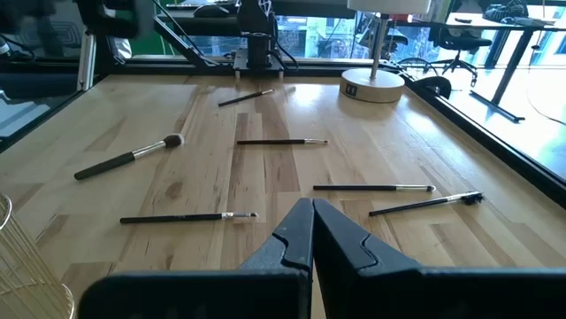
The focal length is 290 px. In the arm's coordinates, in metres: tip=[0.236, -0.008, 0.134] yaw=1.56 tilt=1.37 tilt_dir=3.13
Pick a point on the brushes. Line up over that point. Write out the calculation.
Brushes: at (187, 217)
Where the gripper would land: below the picture
Offset right in the picture: about -0.115 m
Offset up in the picture: about 0.143 m
Picture right, in the arm's axes = (cos(yaw), sin(yaw)) = (cos(1.56), sin(1.56)) = (0.011, 1.000)
Picture up, in the arm's axes = (-sin(yaw), cos(yaw)) = (-1.000, 0.011)
Move = offset right * picture right + offset up * picture up = -0.115 * (0.011, 1.000) + 0.143 * (-1.000, 0.011) = (-0.144, -0.113) m
Target = tip + move = (0.236, -0.008) + (-0.144, -0.113) = (0.092, -0.121) m
Length of the move = sqrt((-0.144)^2 + (-0.113)^2) = 0.183 m
Already lined up (within 0.02 m)? 0.183 >= 0.02, so no
